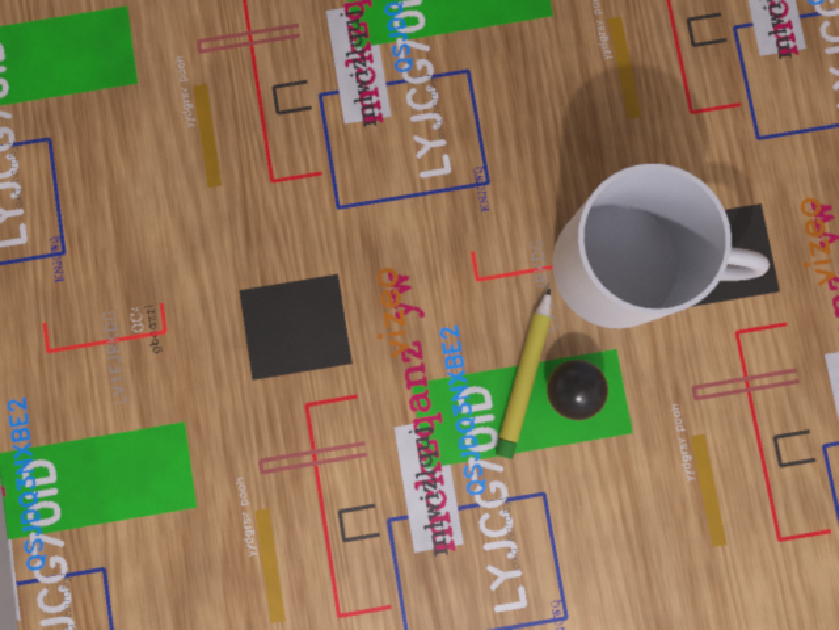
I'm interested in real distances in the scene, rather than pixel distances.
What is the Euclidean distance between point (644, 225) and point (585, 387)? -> 5.0 in.
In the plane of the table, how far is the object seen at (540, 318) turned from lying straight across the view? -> 74 deg.
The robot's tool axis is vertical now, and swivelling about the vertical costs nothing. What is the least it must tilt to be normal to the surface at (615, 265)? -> 0 deg.
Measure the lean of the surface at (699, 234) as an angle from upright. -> 0 deg.
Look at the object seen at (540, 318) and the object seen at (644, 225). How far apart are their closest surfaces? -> 0.2 in.
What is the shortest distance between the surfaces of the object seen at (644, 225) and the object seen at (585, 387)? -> 1.1 in.
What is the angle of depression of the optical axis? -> 84 deg.
